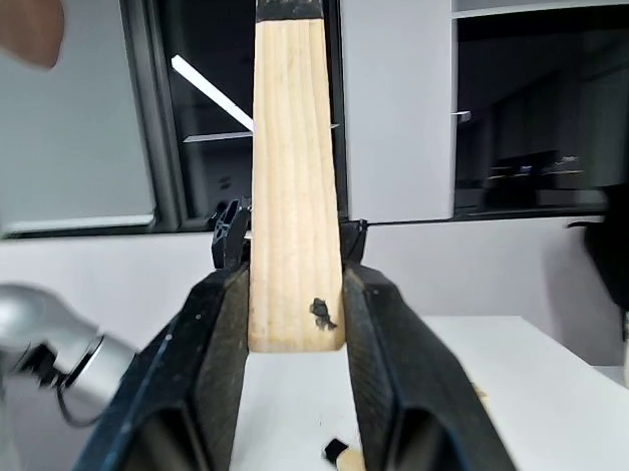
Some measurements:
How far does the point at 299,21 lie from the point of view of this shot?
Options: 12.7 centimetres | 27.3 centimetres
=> 12.7 centimetres
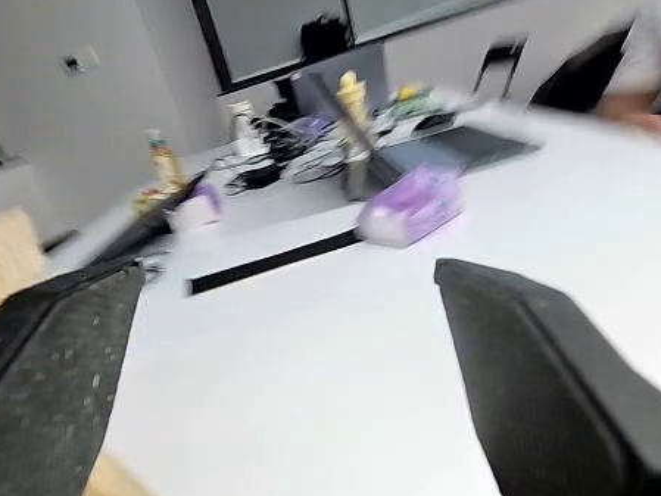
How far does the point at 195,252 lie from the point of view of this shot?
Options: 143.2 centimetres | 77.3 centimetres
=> 77.3 centimetres
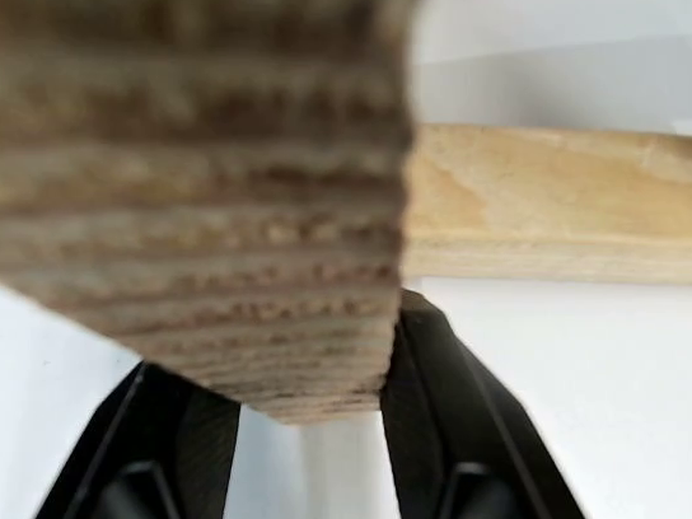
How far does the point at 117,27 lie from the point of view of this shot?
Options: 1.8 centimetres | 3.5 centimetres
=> 3.5 centimetres
